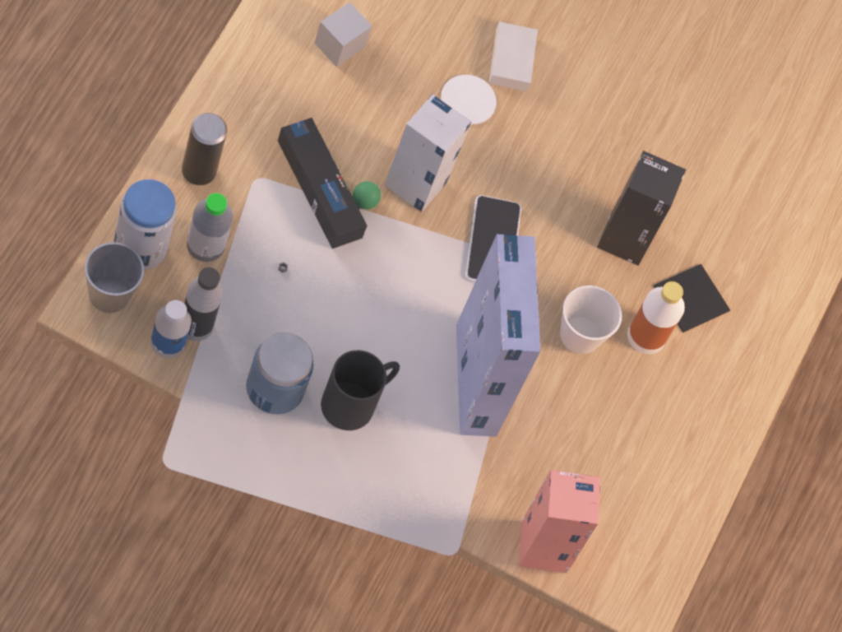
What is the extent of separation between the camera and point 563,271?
4452mm

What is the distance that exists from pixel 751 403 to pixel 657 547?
28.6 centimetres

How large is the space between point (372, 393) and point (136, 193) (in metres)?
0.447

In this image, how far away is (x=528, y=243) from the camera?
4.121 metres

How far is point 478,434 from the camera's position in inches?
169.26

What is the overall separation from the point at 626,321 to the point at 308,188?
51.6cm

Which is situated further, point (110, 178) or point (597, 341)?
point (110, 178)

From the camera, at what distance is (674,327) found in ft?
14.291

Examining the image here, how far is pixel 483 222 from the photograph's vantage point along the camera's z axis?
445.3cm

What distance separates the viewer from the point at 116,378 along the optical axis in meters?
5.089

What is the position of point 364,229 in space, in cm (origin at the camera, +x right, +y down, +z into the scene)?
(-8.3, -12.9, 438.3)

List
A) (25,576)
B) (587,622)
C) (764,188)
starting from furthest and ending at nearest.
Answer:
(25,576) > (764,188) > (587,622)

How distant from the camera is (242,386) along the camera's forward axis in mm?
4271

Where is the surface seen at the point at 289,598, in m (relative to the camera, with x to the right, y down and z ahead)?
(-0.221, 0.475, 4.972)

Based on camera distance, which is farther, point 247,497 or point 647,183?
point 247,497

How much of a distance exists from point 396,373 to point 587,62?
66.8 cm

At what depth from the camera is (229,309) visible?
14.175 ft
